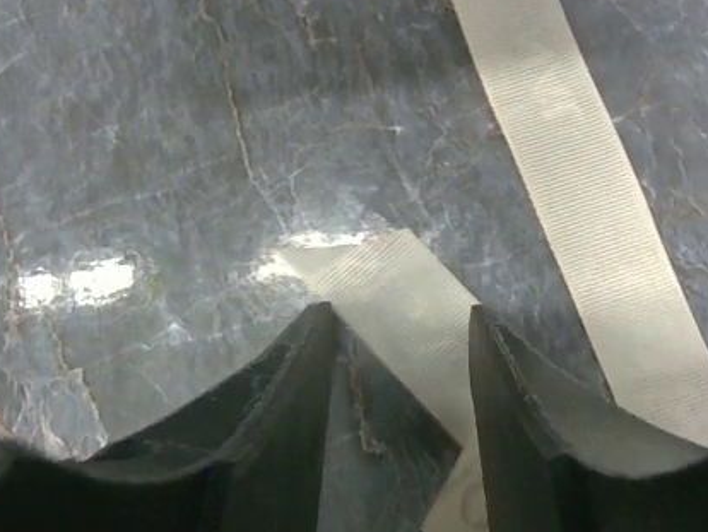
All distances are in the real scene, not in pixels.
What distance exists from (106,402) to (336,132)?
0.081 meters

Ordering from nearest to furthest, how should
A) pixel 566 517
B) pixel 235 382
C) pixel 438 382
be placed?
pixel 566 517, pixel 235 382, pixel 438 382

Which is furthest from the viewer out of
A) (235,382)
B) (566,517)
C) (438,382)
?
(438,382)

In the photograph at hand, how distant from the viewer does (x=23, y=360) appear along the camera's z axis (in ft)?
0.520

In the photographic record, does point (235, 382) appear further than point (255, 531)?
Yes

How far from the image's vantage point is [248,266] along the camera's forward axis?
15.8 cm

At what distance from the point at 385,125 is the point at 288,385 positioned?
80mm

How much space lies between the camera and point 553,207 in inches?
6.12

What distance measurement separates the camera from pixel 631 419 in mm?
85

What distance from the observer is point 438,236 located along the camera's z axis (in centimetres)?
15.6

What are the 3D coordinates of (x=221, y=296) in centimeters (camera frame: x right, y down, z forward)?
(-3.0, 0.7, 15.8)

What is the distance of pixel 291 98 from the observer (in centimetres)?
16.1

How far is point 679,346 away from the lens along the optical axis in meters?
0.151

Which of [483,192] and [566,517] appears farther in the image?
[483,192]

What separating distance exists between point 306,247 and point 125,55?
0.065 meters

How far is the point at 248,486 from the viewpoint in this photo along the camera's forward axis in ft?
0.240

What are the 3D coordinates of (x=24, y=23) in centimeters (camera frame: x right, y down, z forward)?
(-8.0, -5.9, 16.6)

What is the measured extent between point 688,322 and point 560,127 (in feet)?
0.181

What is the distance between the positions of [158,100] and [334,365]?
0.076m

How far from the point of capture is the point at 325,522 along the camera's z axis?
0.152m

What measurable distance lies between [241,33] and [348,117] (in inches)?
1.32

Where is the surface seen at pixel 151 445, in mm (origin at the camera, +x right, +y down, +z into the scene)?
(-23, 21, 80)
